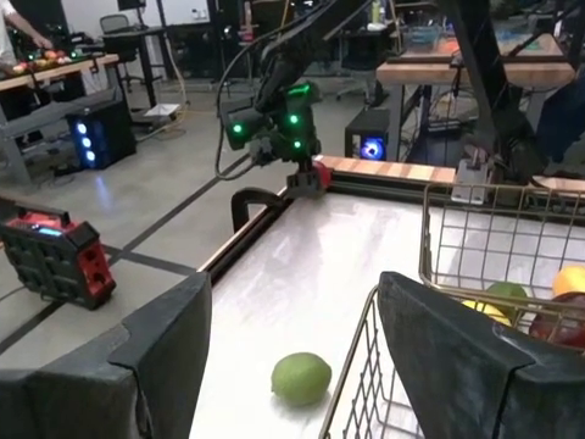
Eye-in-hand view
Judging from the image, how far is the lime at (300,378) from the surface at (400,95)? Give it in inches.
74.2 in

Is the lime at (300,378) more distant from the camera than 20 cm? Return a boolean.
True

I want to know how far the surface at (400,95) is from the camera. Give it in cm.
202.1 cm

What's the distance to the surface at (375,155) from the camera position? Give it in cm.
231.2 cm

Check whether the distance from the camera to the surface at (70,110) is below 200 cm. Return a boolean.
False

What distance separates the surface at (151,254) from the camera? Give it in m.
2.205 m

